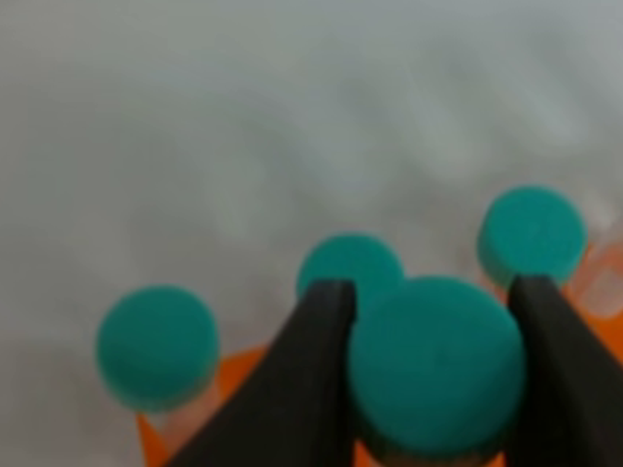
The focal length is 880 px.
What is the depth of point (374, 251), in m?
0.165
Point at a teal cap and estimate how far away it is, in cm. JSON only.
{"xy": [156, 337], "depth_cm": 14.5}
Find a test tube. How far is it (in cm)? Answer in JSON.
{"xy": [533, 232], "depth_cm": 17.7}
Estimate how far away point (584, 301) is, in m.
0.240
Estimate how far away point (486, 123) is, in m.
0.329
